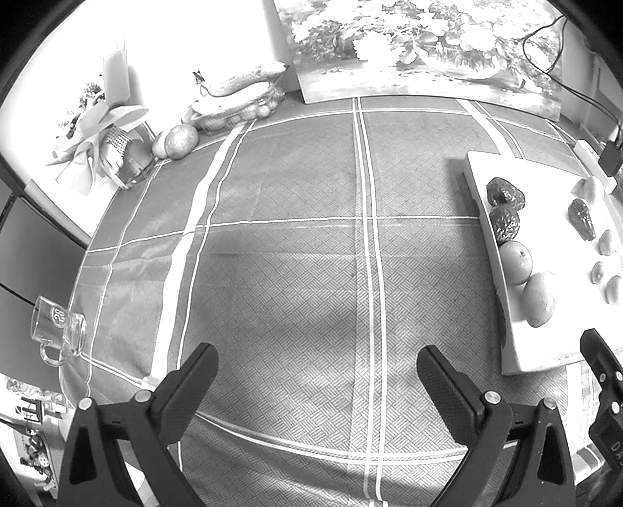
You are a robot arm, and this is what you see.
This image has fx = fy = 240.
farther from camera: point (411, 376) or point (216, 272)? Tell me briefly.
Point (216, 272) is the farther one.

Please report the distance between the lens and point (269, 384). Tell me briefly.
That's 0.183 m.

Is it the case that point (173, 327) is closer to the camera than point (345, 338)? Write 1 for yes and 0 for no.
0

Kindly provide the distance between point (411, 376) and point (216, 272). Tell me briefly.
approx 0.215 m

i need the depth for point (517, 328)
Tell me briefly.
About 0.148 m.

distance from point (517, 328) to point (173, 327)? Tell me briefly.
Roughly 0.343 m in a straight line.

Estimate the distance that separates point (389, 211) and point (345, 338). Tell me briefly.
Straight line: 0.131 m.

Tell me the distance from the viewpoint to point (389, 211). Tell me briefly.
I'd say 0.226 m.

